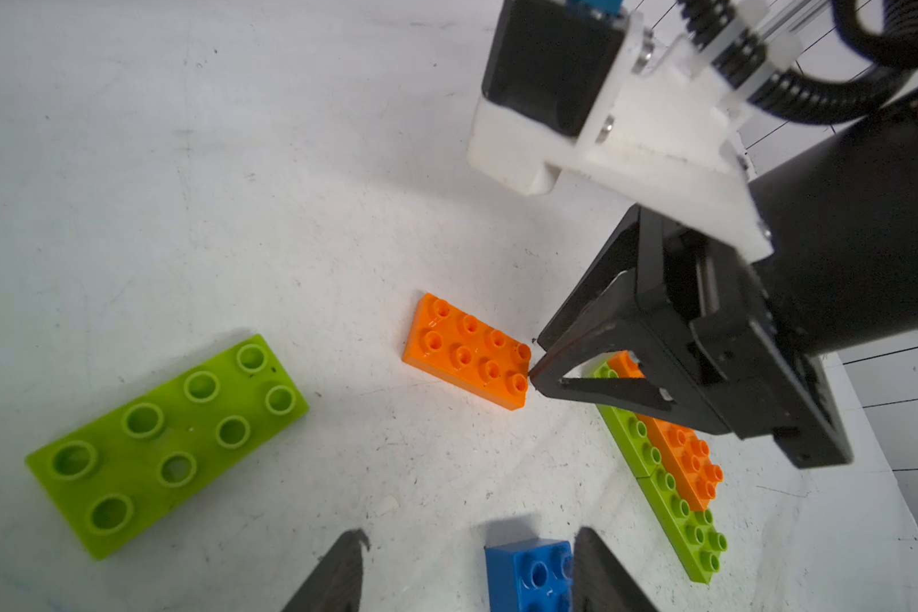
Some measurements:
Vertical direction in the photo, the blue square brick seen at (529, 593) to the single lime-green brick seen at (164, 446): up.
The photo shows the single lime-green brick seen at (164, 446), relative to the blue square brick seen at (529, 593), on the left.
